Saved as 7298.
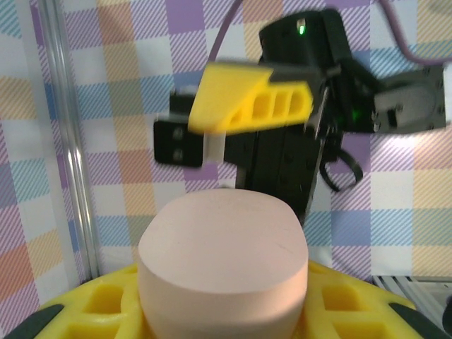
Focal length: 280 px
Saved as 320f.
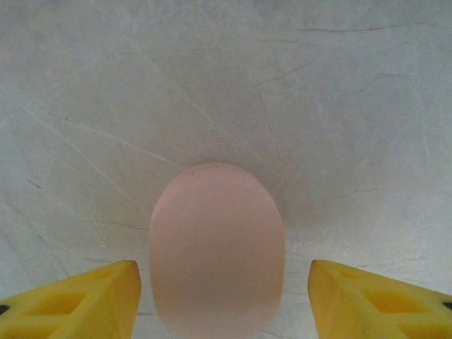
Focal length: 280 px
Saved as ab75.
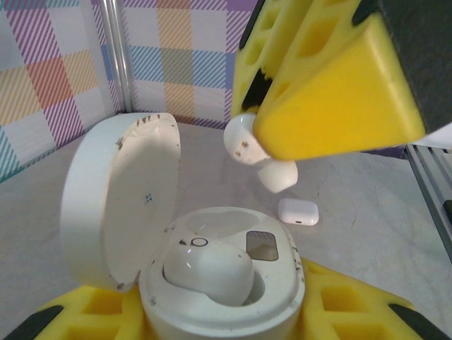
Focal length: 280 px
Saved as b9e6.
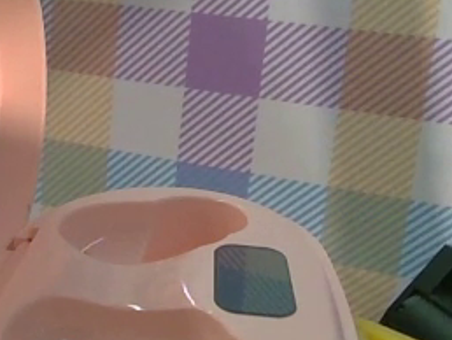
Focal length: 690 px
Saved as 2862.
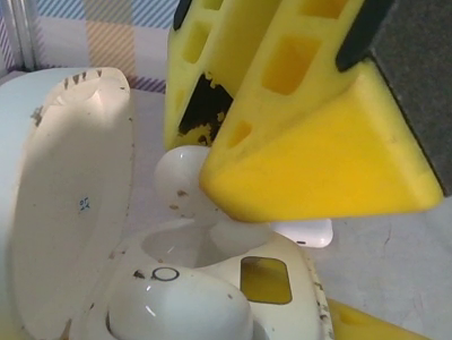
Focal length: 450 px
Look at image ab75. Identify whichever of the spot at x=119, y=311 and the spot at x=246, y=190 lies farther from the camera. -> the spot at x=246, y=190
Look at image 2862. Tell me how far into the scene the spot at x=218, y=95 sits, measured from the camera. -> 9.7 centimeters
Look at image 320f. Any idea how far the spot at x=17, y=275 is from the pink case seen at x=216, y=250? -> 8.2 centimeters
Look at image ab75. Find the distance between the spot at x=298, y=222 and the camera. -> 40.5 centimeters
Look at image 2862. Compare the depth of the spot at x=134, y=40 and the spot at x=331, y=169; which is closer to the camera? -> the spot at x=331, y=169
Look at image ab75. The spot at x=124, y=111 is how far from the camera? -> 81.0 centimeters
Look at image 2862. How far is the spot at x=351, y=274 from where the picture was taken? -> 39.8 centimeters
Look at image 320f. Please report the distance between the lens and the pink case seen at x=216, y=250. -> 7.8 centimeters
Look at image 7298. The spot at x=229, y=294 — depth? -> 5.2 centimeters
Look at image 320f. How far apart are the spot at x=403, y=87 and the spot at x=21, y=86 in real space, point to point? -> 12.3 centimeters
